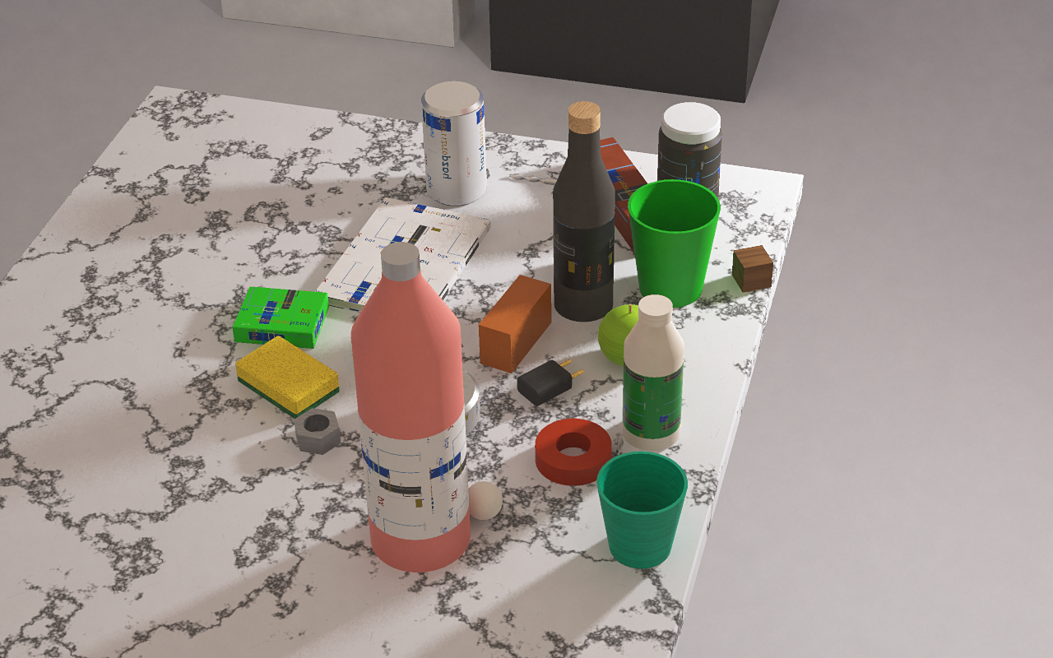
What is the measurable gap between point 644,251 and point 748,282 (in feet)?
0.405

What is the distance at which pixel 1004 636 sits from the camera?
107.82 inches

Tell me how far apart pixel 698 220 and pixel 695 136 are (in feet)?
0.314

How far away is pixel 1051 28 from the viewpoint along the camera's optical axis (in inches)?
159.72

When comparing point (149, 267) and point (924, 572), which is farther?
point (924, 572)

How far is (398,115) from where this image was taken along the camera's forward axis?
12.575ft

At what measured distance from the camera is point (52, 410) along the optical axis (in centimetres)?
180.2

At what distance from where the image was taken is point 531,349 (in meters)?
1.860

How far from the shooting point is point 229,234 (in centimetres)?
201.6

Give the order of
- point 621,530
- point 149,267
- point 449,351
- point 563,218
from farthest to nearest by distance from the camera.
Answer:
point 149,267, point 563,218, point 621,530, point 449,351

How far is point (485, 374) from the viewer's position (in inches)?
72.15

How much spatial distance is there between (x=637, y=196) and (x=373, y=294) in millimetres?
470

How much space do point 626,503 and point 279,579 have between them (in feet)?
1.008

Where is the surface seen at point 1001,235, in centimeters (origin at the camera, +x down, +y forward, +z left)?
(-17.2, 348.7, -87.5)

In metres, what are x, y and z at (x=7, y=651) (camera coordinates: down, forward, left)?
(0.268, 1.570, 0.430)

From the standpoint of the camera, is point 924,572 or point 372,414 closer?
point 372,414

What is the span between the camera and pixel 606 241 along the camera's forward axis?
1841 millimetres
